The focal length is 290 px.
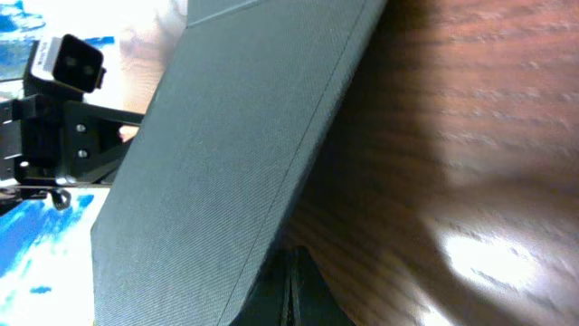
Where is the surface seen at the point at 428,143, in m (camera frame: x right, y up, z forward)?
(0.037, 0.005, 0.077)

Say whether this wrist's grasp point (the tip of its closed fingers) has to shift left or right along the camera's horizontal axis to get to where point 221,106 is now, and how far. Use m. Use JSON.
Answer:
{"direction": "left", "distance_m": 0.029}

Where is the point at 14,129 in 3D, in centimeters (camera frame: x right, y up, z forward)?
(-19.6, 2.4, 21.0)

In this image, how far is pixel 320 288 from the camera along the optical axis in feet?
0.216

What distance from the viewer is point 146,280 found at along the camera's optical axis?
126 millimetres

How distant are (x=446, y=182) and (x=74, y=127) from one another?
0.265 meters

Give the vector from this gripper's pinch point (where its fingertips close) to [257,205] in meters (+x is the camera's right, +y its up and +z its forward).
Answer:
(-0.009, 0.022, -0.007)

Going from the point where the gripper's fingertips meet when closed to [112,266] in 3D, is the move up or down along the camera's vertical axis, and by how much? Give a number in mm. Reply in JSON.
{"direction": "down", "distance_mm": 24}

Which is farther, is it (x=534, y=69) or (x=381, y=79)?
(x=381, y=79)

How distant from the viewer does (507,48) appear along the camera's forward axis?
6.1 centimetres

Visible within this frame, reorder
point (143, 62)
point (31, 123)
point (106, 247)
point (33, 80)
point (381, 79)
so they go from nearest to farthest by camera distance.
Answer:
point (381, 79) < point (106, 247) < point (31, 123) < point (33, 80) < point (143, 62)

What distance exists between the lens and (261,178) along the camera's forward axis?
9.0 centimetres

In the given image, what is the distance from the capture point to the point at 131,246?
0.495ft

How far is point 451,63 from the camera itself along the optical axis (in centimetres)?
7.0

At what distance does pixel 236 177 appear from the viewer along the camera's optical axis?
100mm

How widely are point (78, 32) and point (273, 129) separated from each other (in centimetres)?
110.6

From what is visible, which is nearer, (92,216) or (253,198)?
(253,198)

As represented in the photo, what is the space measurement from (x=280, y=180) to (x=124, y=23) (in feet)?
2.404

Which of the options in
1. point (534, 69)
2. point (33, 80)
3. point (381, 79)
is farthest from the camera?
point (33, 80)

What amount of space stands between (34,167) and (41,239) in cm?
105.0

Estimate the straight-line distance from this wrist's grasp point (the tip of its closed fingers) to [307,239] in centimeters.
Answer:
3.2

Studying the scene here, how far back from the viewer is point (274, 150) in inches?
3.53

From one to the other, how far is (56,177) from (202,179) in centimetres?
18.2

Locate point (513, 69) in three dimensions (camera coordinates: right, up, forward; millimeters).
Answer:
(47, 19, 60)

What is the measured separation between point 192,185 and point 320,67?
0.240 feet

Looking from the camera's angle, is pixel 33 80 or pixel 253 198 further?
pixel 33 80

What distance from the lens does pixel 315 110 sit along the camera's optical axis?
0.270 feet
